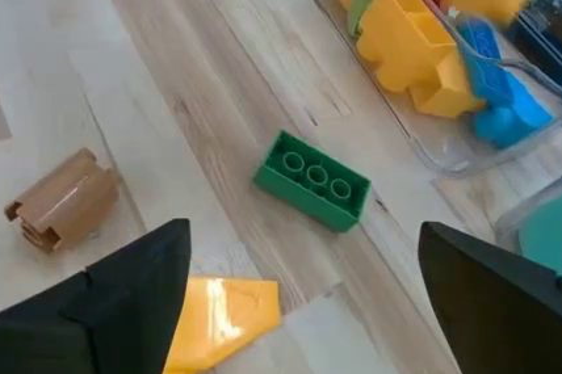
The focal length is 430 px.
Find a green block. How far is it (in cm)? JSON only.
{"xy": [302, 176], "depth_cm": 25.5}
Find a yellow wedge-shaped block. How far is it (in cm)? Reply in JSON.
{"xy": [230, 309], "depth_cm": 18.4}
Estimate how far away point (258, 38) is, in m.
0.332
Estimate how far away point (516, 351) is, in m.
0.071
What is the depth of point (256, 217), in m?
0.249
